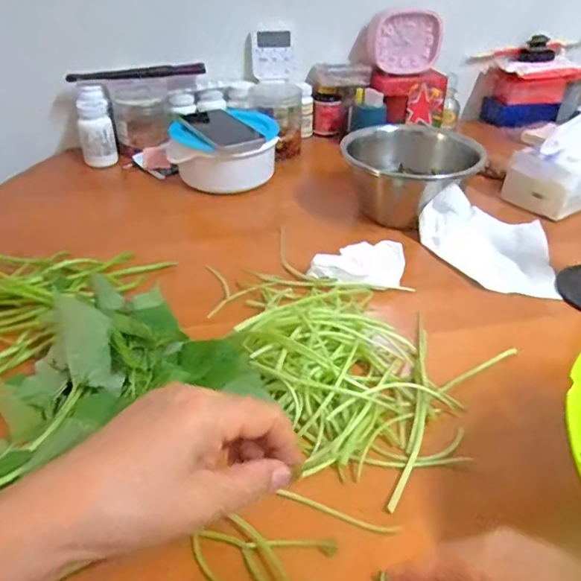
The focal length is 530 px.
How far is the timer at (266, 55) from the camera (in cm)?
89.1
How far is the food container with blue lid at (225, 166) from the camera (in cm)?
77.3
